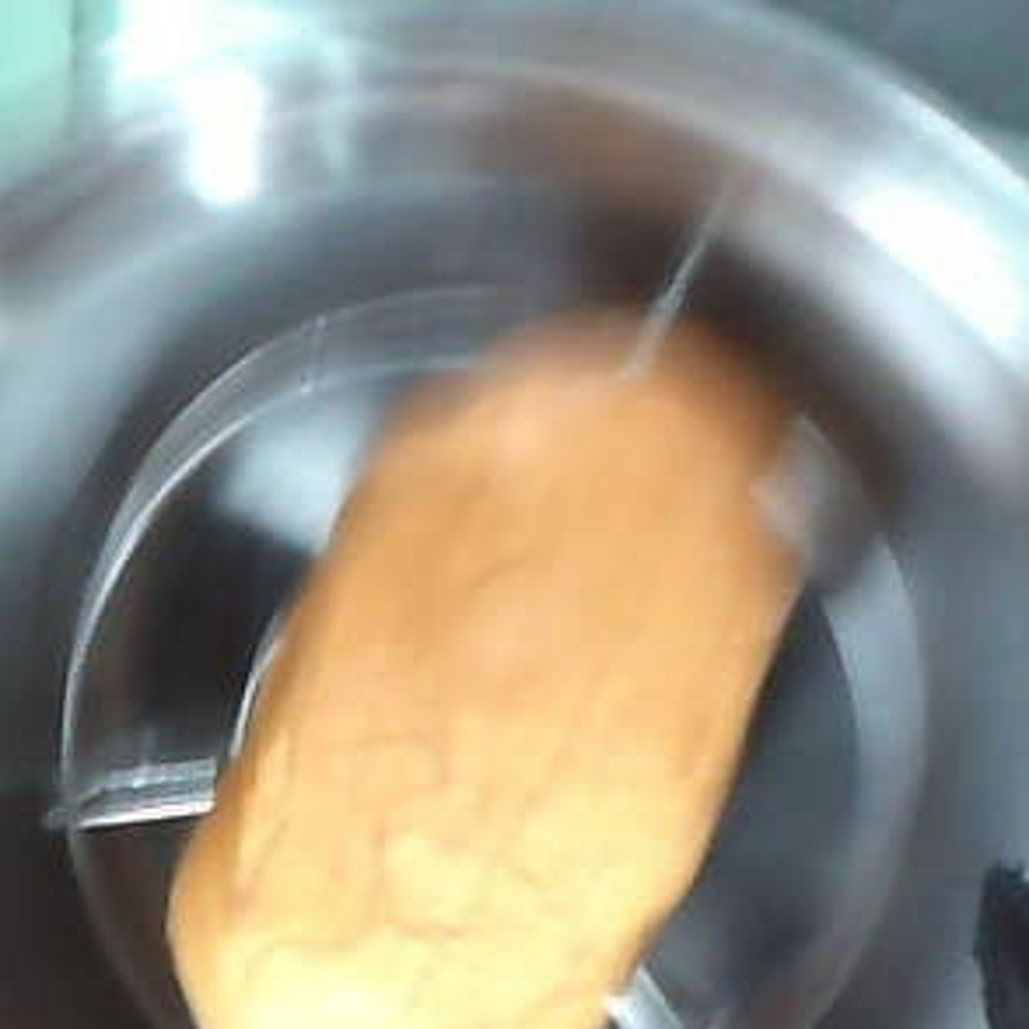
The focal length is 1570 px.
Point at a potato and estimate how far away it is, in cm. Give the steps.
Position in the image: (467, 806)
Opposite edges: (282, 636), (712, 823)
Span in the image = sqrt((712 - 282)^2 + (823 - 636)^2) = 469 px
Real span: about 5.8 cm
Depth = focal length * real span / span in the image = 1570 * 5.8 / 469 = 19.4 cm
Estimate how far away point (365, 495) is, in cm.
20.2
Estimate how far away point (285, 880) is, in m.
0.19
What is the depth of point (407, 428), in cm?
20.6
